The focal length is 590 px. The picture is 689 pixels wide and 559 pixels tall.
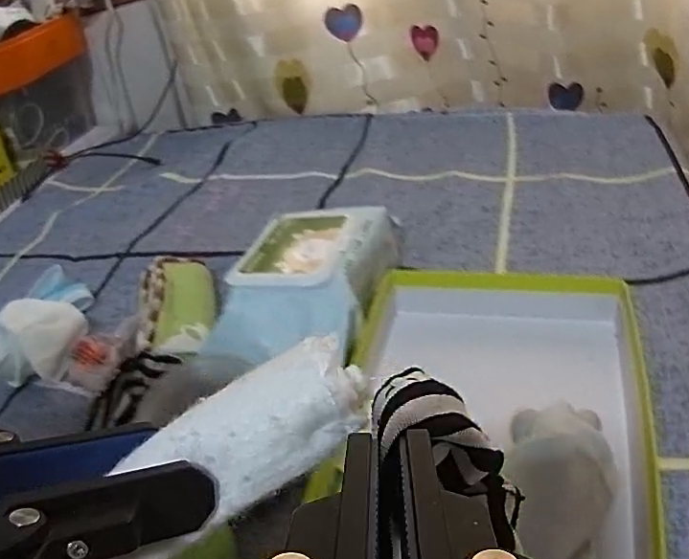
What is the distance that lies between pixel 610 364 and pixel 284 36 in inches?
22.84

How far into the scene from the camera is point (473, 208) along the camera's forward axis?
48.7 cm

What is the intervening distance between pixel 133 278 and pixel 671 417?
428 mm

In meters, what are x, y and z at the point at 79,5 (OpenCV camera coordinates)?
(-0.434, -0.444, 0.814)

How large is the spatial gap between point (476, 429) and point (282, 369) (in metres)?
0.052

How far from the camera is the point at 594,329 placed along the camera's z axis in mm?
348

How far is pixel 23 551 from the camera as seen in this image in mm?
95

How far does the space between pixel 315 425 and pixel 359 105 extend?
0.638 m

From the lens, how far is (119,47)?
0.875m

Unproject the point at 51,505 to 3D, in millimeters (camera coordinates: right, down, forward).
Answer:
(-65, 49, 111)

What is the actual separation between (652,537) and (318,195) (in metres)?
0.426

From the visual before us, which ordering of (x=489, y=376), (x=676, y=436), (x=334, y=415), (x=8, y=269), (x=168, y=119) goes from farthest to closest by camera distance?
(x=168, y=119), (x=8, y=269), (x=489, y=376), (x=676, y=436), (x=334, y=415)

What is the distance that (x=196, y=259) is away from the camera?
493mm

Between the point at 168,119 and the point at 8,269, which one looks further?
the point at 168,119

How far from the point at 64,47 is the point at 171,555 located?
35.96 inches

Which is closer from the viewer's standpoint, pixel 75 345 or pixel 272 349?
pixel 272 349

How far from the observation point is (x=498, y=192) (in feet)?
1.669

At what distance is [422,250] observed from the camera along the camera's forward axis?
1.485 feet

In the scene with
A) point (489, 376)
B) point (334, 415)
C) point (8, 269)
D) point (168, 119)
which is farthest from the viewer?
point (168, 119)

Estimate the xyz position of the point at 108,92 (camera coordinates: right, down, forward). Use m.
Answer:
(-0.410, -0.324, 0.929)

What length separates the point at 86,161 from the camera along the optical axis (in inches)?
30.37

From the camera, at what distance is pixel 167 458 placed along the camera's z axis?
0.139 m

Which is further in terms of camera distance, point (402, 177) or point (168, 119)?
point (168, 119)
